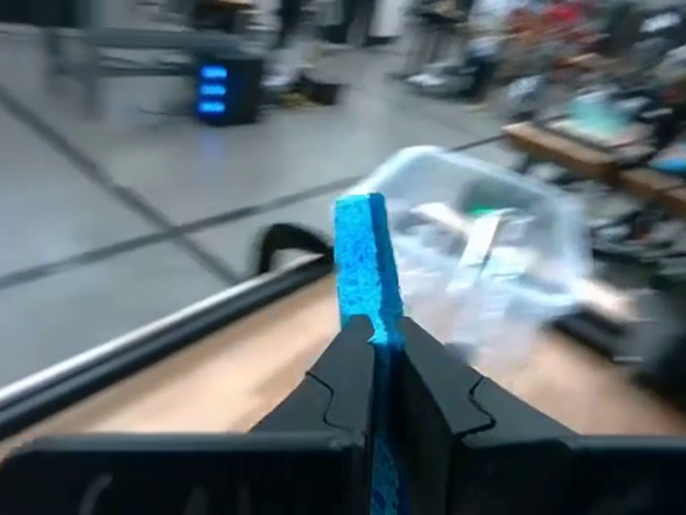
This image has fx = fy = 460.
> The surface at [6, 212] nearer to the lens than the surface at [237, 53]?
Yes
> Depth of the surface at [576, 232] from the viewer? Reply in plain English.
Looks like 0.42 m.
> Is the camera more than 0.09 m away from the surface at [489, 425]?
No
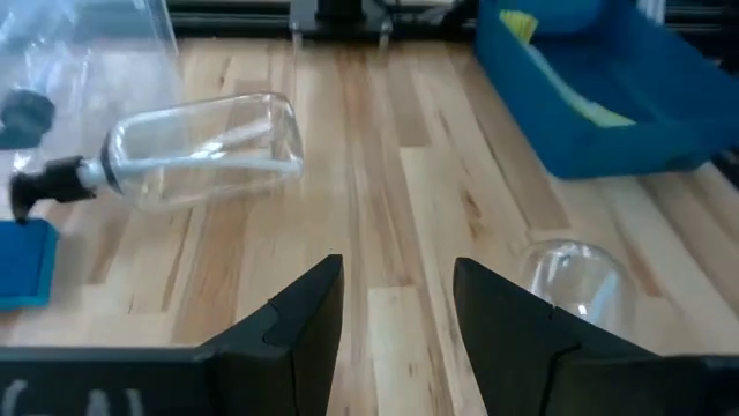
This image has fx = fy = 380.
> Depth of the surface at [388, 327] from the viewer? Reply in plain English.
Looks like 0.25 m.
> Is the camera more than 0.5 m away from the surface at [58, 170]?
No
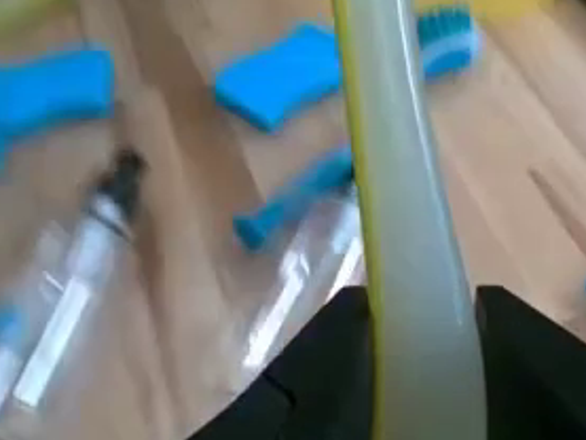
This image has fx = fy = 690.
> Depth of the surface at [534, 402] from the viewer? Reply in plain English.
Looks like 0.07 m.
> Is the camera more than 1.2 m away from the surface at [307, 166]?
No
